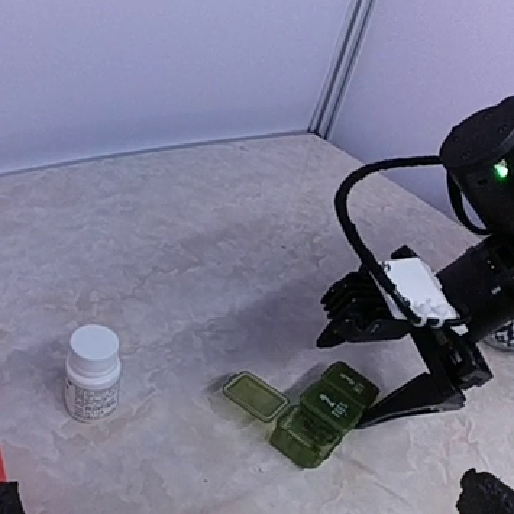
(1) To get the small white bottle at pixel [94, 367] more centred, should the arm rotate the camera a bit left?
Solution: Yes
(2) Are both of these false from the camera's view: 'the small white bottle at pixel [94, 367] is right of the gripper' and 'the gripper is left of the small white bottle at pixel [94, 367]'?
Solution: Yes
